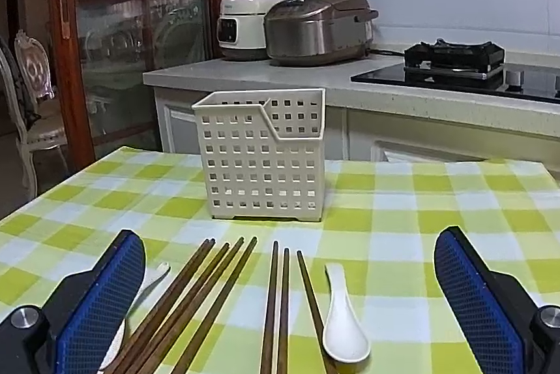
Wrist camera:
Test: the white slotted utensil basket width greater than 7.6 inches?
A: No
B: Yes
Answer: A: No
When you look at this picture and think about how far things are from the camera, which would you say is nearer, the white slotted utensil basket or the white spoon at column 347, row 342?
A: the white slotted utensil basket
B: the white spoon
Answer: B: the white spoon
